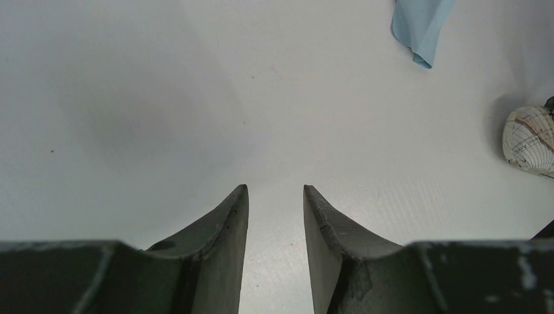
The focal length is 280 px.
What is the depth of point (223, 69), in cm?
19.4
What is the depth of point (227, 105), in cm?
19.4
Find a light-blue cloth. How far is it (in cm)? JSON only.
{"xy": [420, 16], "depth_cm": 22.9}
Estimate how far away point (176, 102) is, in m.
0.184
